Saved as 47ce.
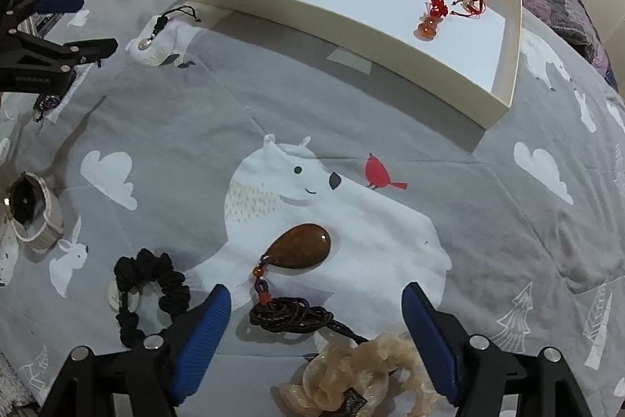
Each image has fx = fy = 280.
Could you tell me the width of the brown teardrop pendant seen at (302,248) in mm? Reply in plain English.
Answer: Looks like 24 millimetres.
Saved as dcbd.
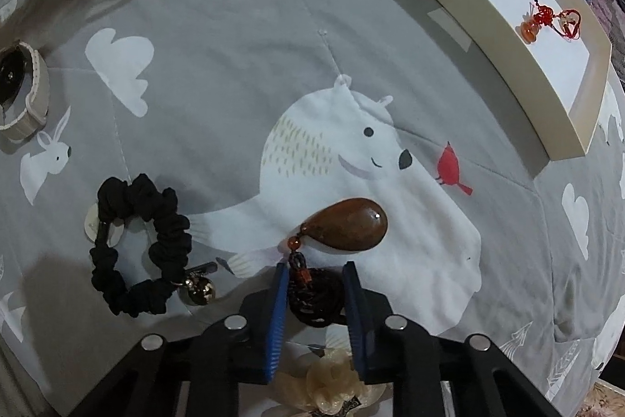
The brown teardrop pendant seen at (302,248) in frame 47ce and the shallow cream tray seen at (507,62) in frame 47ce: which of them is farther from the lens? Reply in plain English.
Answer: The shallow cream tray is further.
